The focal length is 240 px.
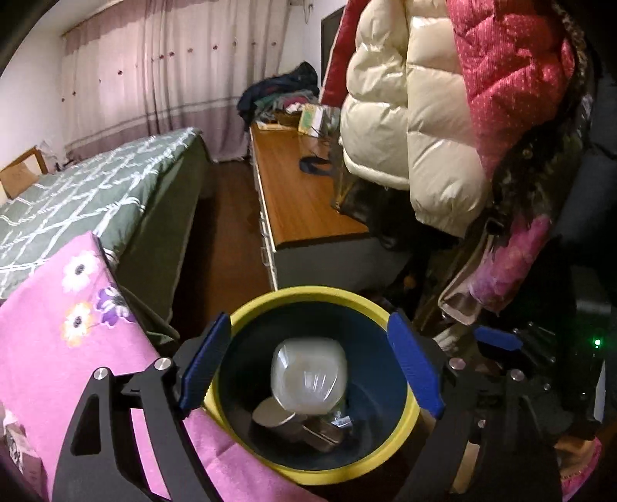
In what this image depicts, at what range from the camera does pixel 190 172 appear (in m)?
1.29

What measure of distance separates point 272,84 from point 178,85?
1184 mm

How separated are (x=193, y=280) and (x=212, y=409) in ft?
3.91

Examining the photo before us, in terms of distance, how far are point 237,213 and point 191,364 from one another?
1.78 meters

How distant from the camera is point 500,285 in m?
0.22

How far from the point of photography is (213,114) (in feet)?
6.95

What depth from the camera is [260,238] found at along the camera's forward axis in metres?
1.54

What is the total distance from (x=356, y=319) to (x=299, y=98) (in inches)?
72.89

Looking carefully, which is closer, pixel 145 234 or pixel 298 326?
pixel 298 326

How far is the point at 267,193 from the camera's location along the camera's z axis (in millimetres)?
747

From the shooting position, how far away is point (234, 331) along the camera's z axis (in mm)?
250

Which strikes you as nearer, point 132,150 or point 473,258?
point 473,258

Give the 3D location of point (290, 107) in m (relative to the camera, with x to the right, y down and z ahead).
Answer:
(-0.121, -1.103, 1.540)

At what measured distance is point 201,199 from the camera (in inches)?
75.43

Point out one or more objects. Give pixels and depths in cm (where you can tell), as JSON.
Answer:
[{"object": "green bed", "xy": [96, 185]}, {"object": "yellow-rimmed trash bin", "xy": [312, 294], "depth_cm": 29.3}, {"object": "blurred pale cup", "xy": [308, 377]}, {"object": "pink floral cover", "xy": [65, 321]}, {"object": "long wooden cabinet", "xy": [304, 197], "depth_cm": 73.1}]

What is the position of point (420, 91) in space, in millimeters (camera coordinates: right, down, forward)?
(138, -195, 211)

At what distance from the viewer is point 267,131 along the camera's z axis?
1448 millimetres

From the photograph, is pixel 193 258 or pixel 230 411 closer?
pixel 230 411
